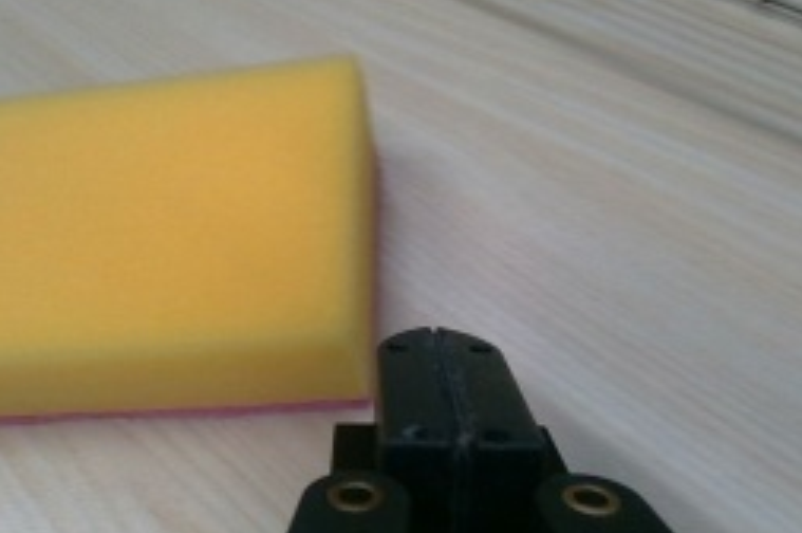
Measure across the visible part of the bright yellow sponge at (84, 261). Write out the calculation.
True span ~ 7.0 cm
Edges: (77, 94), (91, 411)
Span in the image = sqrt((91 - 77)**2 + (411 - 94)**2) = 317 px
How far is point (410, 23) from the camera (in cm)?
19.3
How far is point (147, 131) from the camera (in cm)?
14.4
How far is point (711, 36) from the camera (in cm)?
17.3
